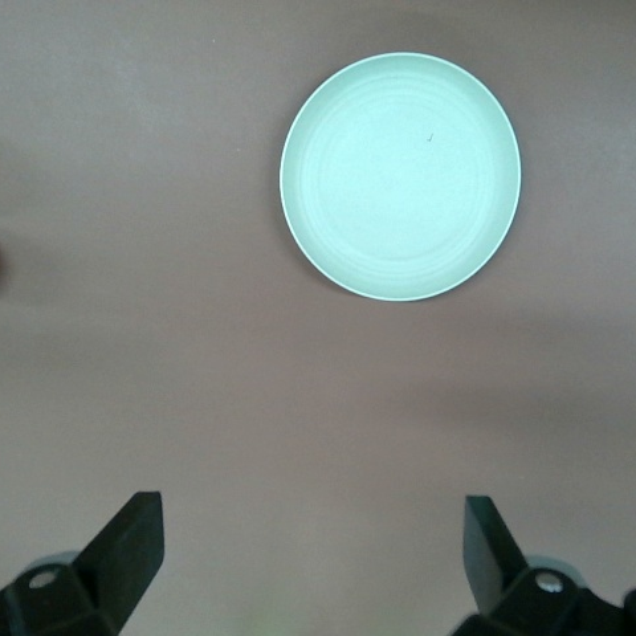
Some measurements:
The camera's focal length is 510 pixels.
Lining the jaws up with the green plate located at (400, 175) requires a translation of 6cm right and 16cm up.
